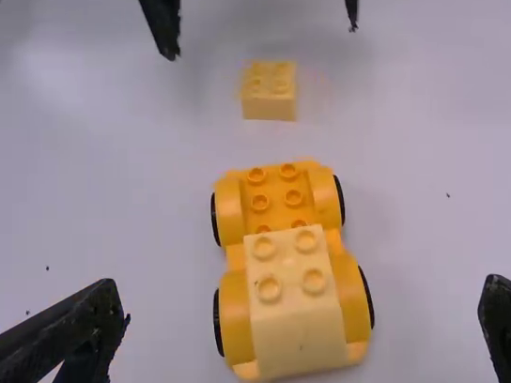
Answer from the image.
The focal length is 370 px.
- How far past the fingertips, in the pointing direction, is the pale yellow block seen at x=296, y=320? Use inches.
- 0.8 inches
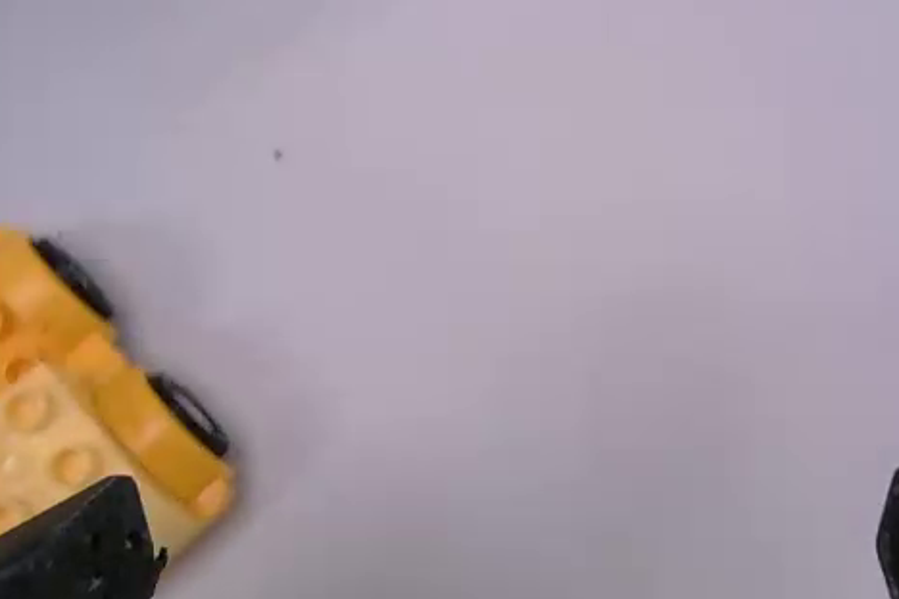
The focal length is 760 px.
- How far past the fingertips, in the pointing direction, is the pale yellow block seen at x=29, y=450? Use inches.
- 1.9 inches
